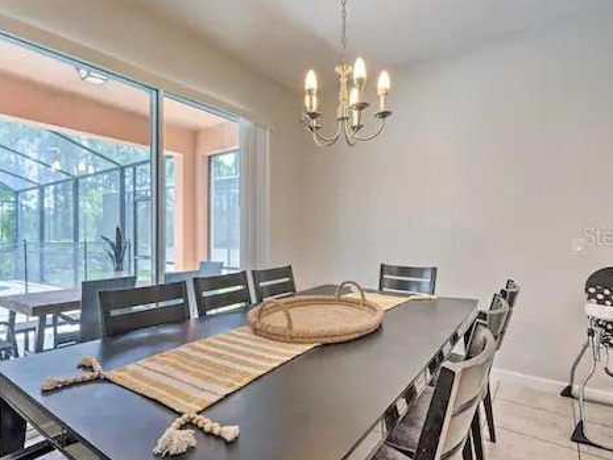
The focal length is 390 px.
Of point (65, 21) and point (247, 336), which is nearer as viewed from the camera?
point (247, 336)

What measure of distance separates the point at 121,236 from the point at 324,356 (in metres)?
2.04

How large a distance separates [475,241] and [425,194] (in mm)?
578

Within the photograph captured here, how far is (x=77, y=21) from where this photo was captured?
2.18m

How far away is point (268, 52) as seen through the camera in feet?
10.8

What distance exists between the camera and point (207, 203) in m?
4.04

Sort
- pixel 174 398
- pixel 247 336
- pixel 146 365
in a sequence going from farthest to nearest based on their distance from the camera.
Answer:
pixel 247 336
pixel 146 365
pixel 174 398

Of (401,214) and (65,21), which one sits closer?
(65,21)

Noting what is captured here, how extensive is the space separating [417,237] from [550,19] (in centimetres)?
186

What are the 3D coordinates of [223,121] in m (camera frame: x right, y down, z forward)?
(-0.83, -1.06, 3.82)

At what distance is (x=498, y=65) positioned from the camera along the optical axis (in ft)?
10.8

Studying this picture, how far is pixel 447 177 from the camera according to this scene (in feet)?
11.5

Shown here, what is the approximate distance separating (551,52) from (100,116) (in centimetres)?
336

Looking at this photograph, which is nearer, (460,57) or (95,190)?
(95,190)

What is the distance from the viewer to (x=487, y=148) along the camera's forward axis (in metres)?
3.32

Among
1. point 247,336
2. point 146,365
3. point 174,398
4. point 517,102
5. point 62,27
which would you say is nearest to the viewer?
point 174,398

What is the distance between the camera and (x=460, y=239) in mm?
3428

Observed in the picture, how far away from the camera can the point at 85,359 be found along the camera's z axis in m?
1.15

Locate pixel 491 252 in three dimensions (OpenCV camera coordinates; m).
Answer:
(1.46, 0.18, 3.30)

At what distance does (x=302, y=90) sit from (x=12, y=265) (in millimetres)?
3112

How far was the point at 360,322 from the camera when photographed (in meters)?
1.70

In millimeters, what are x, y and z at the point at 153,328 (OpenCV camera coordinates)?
(-650, 419, 1607)

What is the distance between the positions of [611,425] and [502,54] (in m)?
2.68
